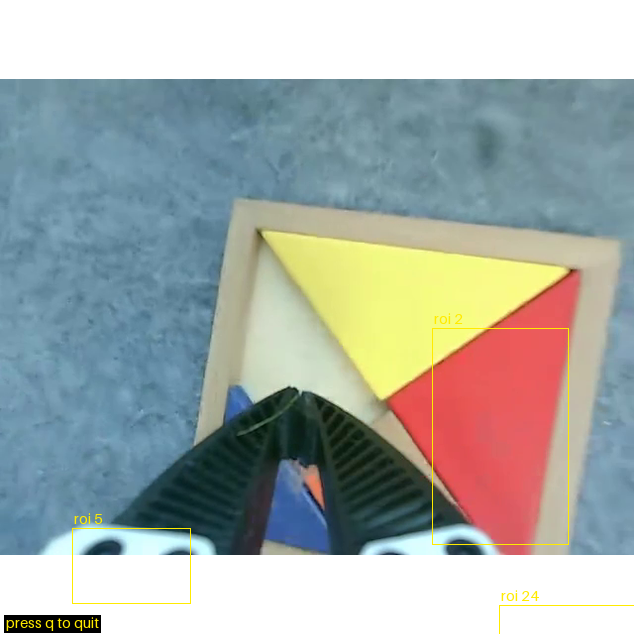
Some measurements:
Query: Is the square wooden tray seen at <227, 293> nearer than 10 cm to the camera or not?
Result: no
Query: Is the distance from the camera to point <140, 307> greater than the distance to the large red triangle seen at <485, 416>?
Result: yes
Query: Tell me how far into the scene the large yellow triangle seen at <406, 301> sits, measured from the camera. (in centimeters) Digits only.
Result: 14.0
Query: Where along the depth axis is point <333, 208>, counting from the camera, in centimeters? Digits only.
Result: 15.4
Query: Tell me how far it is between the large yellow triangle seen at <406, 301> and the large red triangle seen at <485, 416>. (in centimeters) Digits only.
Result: 4.2
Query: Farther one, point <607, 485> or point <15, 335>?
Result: point <15, 335>
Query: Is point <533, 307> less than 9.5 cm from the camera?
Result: no
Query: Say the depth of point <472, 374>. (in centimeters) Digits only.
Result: 13.6
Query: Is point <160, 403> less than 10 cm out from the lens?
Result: no
